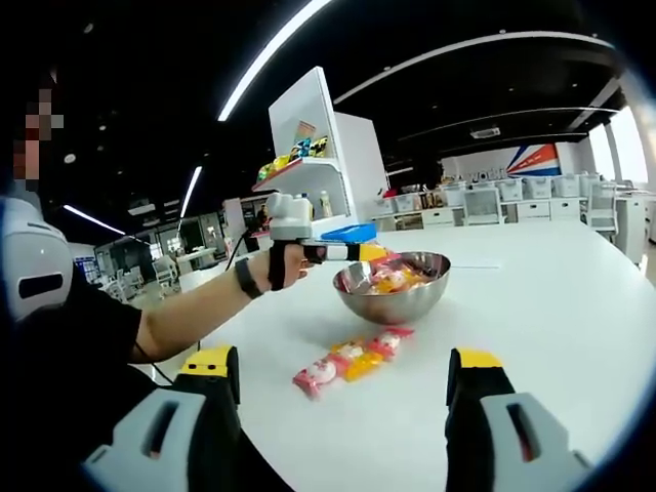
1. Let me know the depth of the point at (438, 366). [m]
Looks like 0.214 metres.
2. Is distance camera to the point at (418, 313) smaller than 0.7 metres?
yes
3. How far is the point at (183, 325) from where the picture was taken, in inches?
The point at (183, 325) sits about 10.5 inches away.
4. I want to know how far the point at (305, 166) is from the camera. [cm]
It's 121.9 centimetres away.
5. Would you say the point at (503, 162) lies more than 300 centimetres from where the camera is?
yes
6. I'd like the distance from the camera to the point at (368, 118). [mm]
3880 millimetres from the camera.
